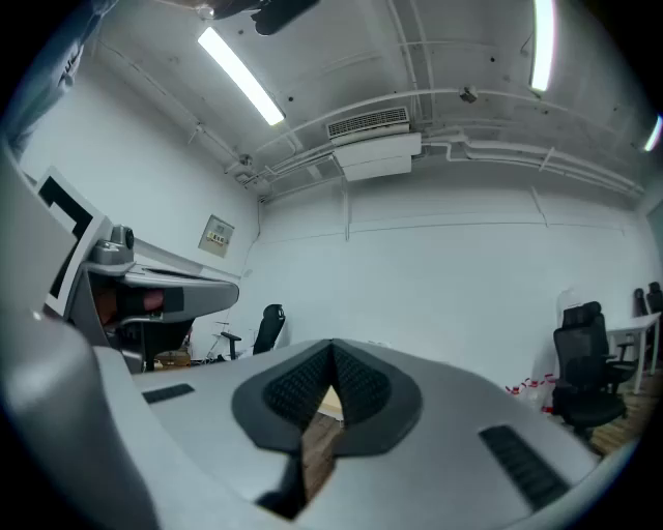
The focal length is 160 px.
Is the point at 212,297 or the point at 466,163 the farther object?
the point at 466,163

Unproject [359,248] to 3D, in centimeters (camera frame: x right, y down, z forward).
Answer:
(28.3, -15.5, 166.9)

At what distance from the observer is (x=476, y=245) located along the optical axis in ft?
3.881

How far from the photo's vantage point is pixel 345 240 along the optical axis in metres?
1.775

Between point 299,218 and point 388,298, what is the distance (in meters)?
1.610

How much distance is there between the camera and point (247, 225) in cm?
228.0

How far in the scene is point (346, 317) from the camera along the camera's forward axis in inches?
58.65

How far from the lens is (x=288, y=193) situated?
2.404m

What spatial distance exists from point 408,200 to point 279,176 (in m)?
1.808

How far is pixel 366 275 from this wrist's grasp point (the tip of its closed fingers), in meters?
1.478

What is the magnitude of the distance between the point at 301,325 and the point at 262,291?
80.2 centimetres

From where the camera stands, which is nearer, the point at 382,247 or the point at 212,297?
the point at 212,297

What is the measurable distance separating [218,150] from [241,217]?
1064 mm

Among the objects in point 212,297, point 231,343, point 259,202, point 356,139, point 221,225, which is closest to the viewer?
point 212,297

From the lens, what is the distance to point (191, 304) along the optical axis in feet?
0.307

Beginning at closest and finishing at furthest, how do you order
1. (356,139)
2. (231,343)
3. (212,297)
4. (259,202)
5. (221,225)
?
1. (212,297)
2. (231,343)
3. (356,139)
4. (221,225)
5. (259,202)

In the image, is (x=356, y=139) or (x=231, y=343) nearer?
(x=231, y=343)

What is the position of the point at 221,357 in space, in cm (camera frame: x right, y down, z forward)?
(-110.0, 92.4, 119.8)

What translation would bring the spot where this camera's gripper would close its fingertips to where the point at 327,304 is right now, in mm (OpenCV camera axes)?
(-55, 384, 1501)

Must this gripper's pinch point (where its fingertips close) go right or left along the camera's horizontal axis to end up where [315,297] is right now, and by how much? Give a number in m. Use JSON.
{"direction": "left", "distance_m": 0.195}

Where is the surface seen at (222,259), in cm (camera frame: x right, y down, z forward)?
(-156.1, -5.6, 192.2)

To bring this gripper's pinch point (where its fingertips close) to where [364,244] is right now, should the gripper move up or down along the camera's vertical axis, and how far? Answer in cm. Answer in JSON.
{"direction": "up", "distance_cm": 25.3}

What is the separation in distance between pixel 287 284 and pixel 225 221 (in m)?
1.318

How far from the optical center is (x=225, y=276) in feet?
6.392

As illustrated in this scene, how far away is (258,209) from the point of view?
246.7 centimetres

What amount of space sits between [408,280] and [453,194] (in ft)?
3.739

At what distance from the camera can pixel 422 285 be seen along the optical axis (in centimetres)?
130.2
